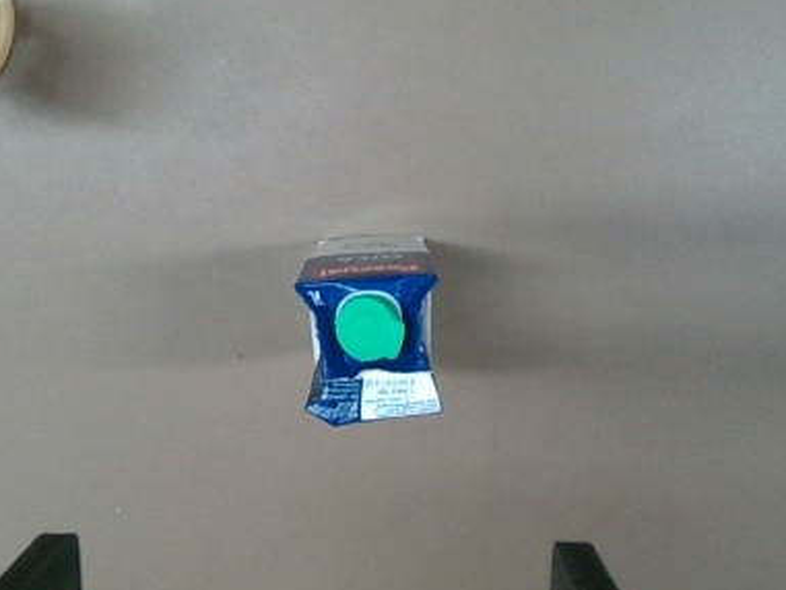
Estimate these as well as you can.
the green cap seen at (x=368, y=324) depth along approach from the gripper tips:
0.22 metres
alignment offset from the gripper axis to the green cap seen at (x=368, y=324):
Right 0.01 metres / up 0.02 metres
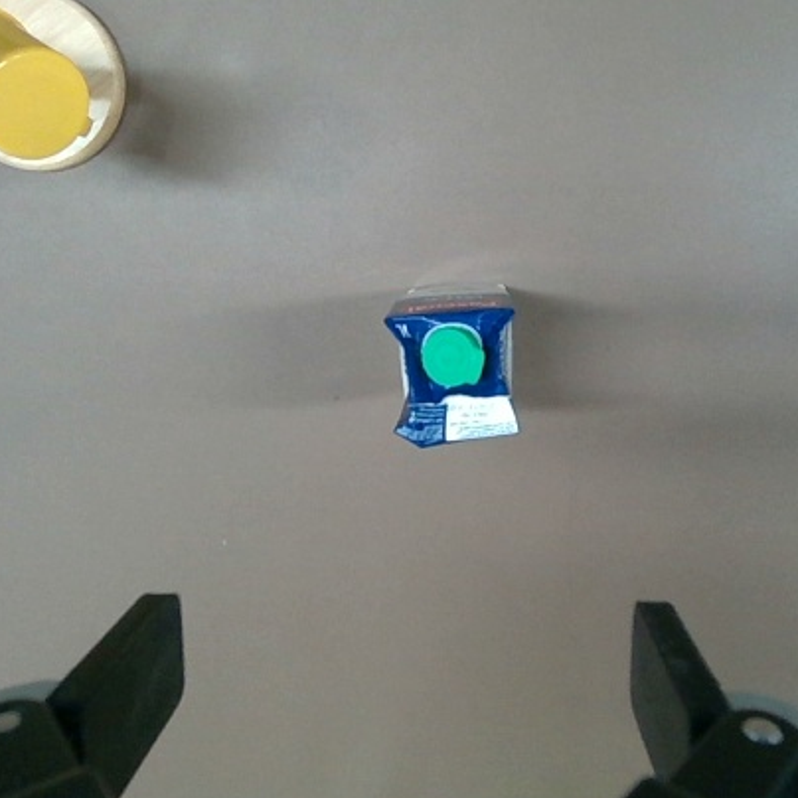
the green cap seen at (x=453, y=354) depth along approach from the gripper tips:
0.24 metres
alignment offset from the gripper axis to the green cap seen at (x=453, y=354):
Right 0.01 metres / up 0.04 metres
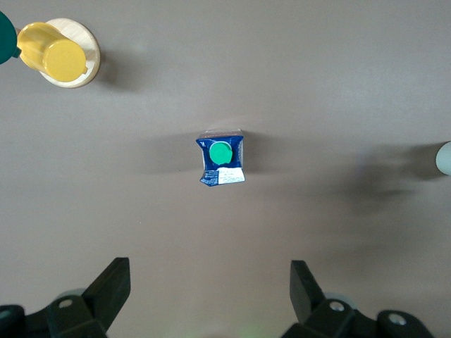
the green cap seen at (x=221, y=153) depth along approach from the gripper tips:
0.24 metres
alignment offset from the gripper axis to the green cap seen at (x=221, y=153):
Right 0.00 metres / up 0.07 metres
